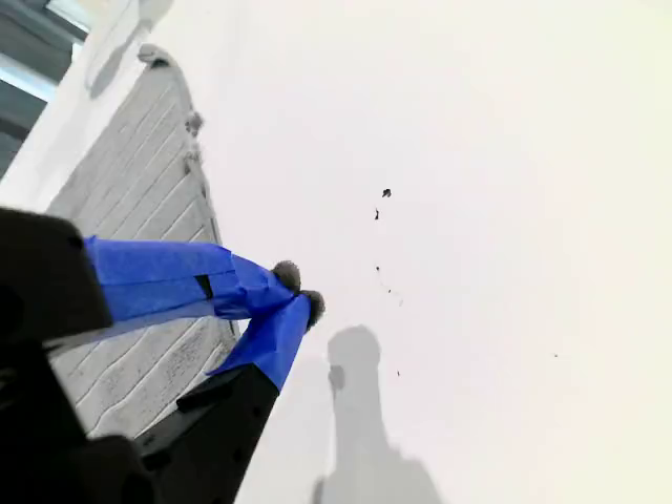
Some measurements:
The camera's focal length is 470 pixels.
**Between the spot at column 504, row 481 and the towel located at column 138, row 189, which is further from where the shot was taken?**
The towel located at column 138, row 189

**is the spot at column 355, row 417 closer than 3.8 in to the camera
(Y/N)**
N

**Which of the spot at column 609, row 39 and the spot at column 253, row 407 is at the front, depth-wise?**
The spot at column 253, row 407

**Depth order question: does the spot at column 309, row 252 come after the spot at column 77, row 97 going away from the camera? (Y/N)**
N

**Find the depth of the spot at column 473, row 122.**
About 6.0 in

